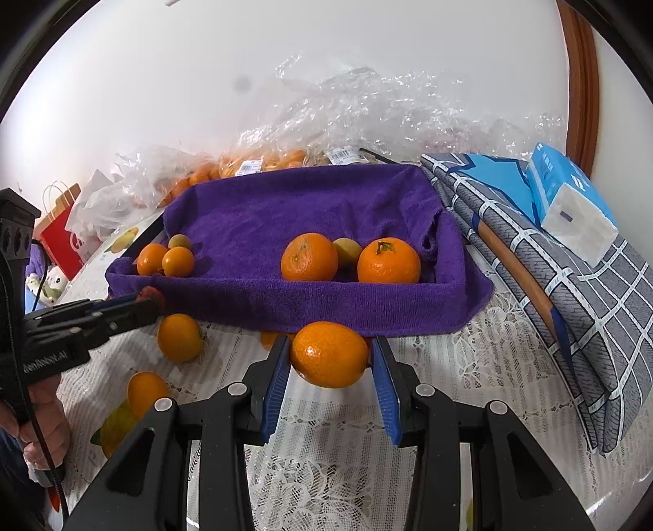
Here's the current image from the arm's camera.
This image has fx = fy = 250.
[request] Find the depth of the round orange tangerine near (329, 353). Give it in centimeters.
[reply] 10.4 cm.
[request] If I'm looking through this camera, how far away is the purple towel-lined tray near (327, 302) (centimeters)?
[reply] 14.3 cm.
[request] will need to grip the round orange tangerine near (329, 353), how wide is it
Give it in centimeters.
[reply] 3.6 cm.
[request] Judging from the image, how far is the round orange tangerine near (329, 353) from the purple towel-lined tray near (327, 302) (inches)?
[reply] 1.7 in.
